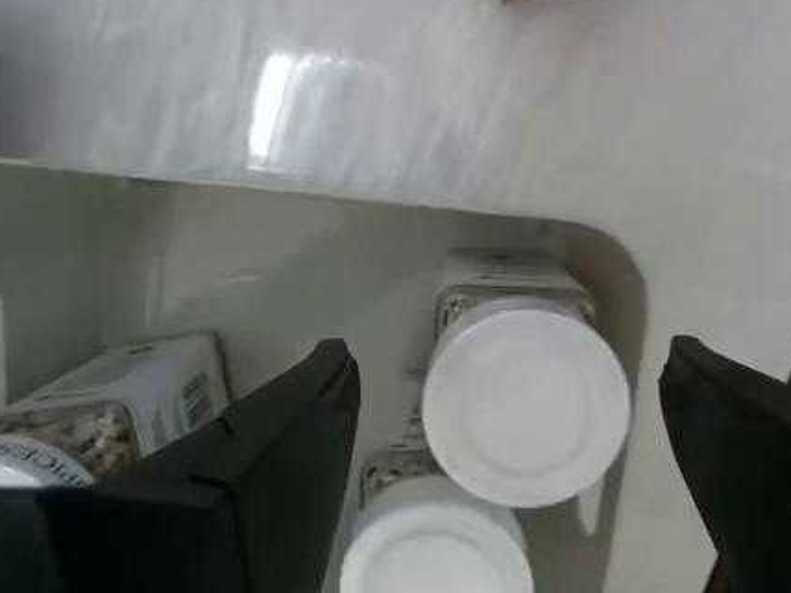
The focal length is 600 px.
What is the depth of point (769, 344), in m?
0.248
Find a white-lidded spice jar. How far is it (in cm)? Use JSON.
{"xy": [145, 392], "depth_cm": 18.3}
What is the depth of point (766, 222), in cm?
23.9
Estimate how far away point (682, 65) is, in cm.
22.8
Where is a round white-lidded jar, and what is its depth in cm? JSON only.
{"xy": [527, 405], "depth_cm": 13.2}
